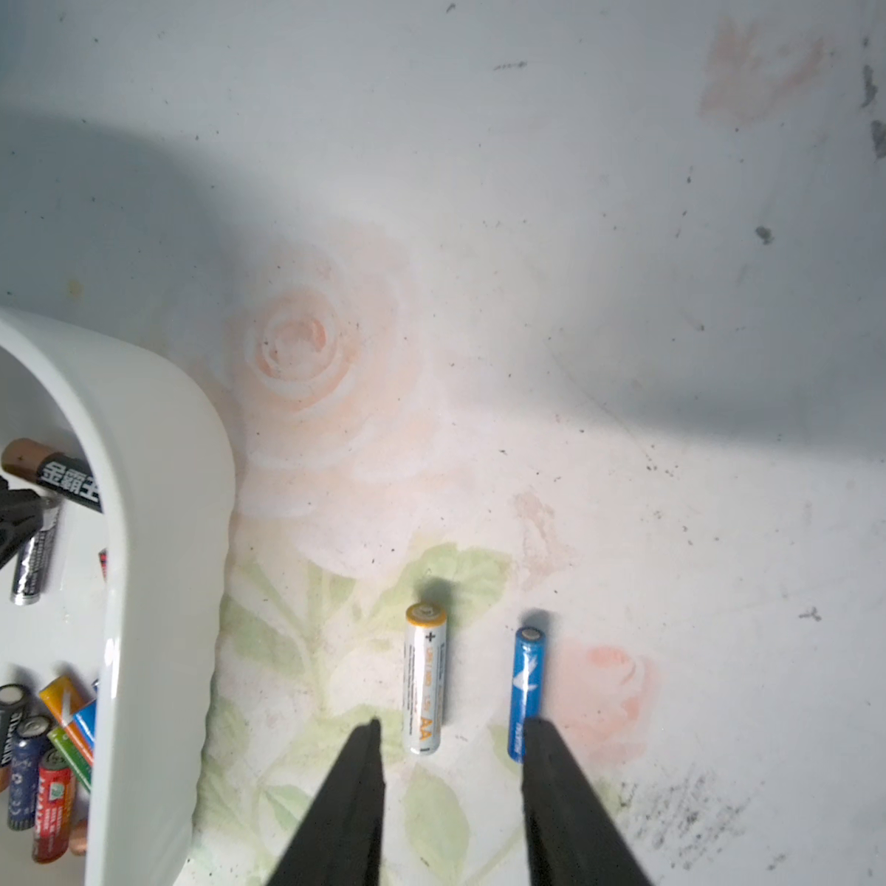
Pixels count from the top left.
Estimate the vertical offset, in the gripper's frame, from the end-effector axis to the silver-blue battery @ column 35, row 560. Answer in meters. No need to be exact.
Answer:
The up/down move of the end effector in its own frame that lines it up with the silver-blue battery @ column 35, row 560 is 0.04 meters down.
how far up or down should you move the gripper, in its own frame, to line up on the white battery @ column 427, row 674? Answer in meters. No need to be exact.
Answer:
In the tool frame, the vertical correction needed to align with the white battery @ column 427, row 674 is 0.05 meters down.
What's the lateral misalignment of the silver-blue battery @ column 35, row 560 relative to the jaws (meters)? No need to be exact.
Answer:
For the fingers to line up with the silver-blue battery @ column 35, row 560, the hand should shift 0.17 meters to the left.
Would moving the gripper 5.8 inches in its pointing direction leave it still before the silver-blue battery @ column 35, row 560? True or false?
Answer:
false
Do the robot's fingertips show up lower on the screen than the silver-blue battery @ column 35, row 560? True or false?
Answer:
True.
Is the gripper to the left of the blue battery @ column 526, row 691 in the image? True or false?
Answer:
true
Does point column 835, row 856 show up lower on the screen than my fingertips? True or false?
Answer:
True.
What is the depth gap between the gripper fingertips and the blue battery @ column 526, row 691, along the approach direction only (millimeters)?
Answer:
Along the gripper's pointing direction, the blue battery @ column 526, row 691 lies ahead of the fingertips by 55 millimeters.
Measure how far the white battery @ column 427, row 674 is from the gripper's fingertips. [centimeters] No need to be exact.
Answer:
Measured from the fingertips, the white battery @ column 427, row 674 is 8 centimeters away.
